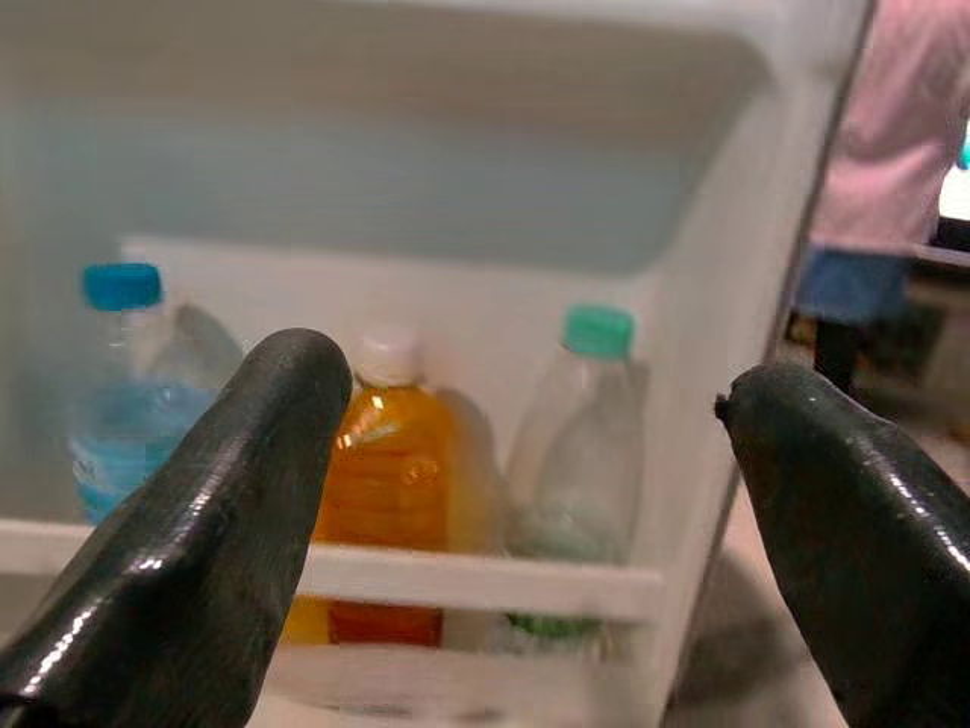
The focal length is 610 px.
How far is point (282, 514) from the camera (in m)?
0.074
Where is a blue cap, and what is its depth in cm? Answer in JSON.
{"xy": [115, 287], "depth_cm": 24.5}
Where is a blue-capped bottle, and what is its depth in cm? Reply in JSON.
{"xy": [132, 410], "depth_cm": 25.4}
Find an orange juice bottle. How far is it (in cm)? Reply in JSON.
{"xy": [388, 478], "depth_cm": 27.0}
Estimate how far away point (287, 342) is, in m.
0.090
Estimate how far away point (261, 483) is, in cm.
6.8
